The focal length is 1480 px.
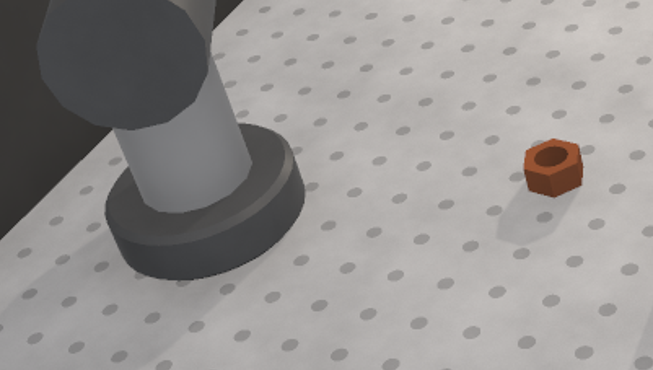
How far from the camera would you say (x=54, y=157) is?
1.023m

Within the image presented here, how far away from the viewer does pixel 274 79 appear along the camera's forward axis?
1.063 metres

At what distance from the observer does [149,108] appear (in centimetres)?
83.3

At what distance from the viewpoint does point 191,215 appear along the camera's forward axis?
88.8cm

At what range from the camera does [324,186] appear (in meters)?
0.937

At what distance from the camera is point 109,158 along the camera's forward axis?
1036 millimetres

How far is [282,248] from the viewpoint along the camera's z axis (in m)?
0.897

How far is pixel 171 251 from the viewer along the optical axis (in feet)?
2.889

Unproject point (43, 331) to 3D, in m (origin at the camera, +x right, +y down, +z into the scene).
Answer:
(-0.168, 0.087, 0.897)

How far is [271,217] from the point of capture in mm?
889
